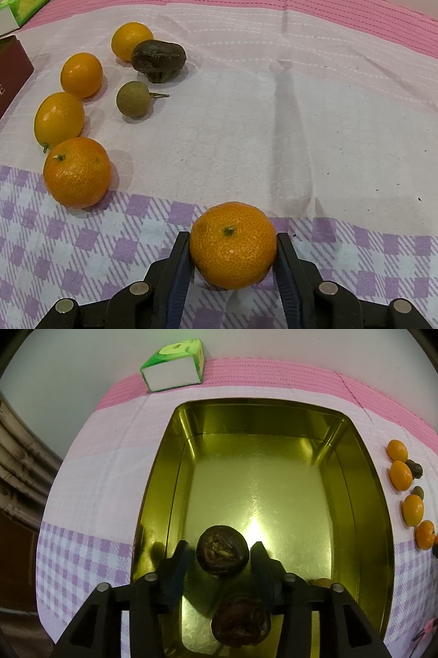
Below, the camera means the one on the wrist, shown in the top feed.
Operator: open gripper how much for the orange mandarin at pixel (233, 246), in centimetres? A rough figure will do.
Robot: 4
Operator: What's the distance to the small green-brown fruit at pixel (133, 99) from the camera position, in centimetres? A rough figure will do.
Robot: 15
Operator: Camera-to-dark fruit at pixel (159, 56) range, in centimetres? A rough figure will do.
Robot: 16
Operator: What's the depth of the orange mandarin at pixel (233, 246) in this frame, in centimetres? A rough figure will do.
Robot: 10
